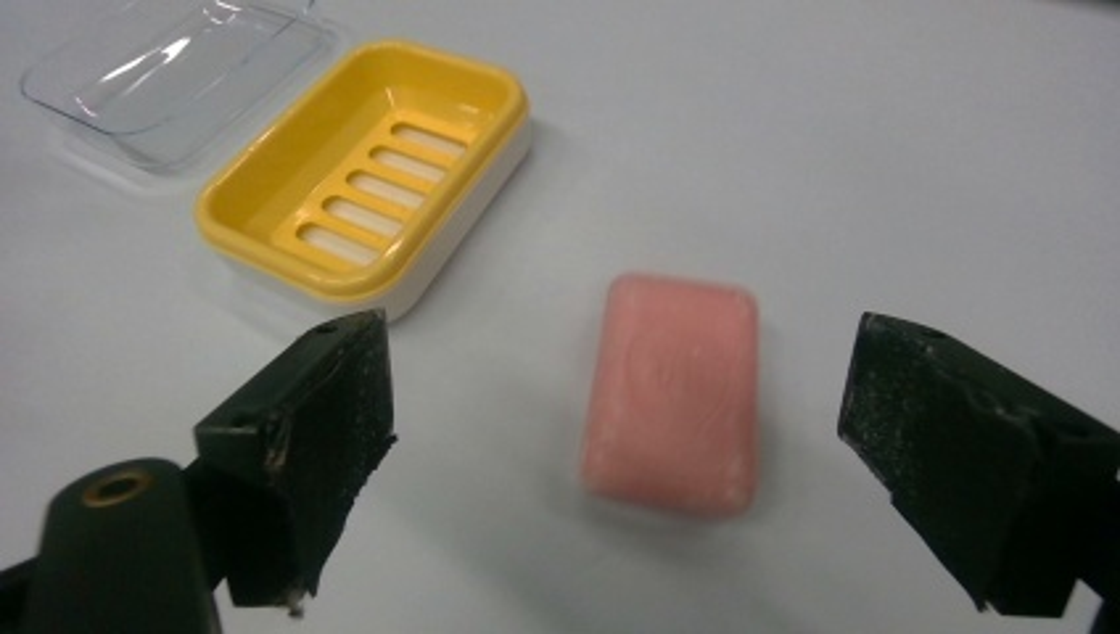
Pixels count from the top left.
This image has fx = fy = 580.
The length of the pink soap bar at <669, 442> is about 0.076 m.
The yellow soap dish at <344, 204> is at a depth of 0.252 m.
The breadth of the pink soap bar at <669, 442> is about 0.050 m.
